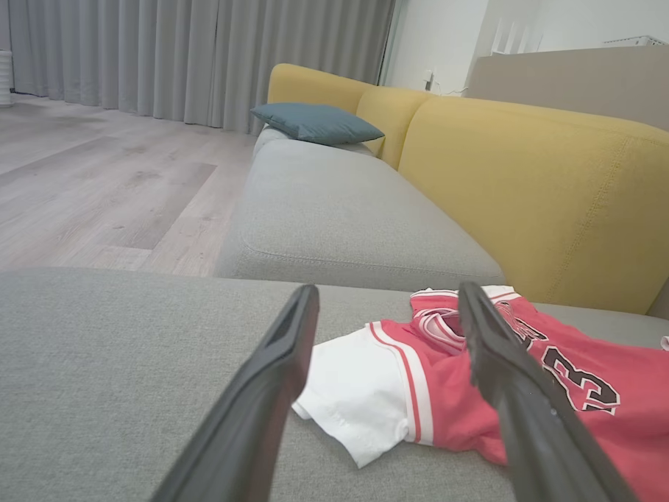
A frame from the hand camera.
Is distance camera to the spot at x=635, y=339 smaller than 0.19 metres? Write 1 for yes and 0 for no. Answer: 0
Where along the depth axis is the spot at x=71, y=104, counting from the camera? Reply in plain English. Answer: 3.3 metres or so.
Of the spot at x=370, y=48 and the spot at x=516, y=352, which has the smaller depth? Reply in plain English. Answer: Should be the spot at x=516, y=352.
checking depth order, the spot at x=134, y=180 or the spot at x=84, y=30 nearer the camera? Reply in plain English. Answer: The spot at x=134, y=180 is nearer.
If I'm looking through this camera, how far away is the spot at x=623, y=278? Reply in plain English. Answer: I'd say 0.6 metres.
